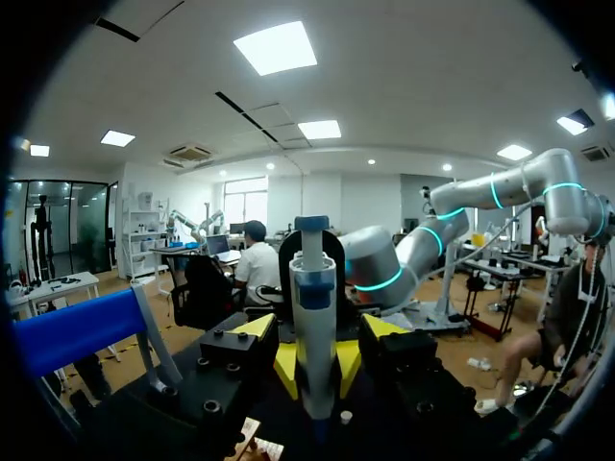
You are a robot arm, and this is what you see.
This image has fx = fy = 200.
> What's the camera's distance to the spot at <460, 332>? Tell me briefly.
About 1.67 m.
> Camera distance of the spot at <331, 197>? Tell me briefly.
I'd say 5.24 m.
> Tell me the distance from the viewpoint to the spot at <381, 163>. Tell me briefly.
Depth: 4.28 m.
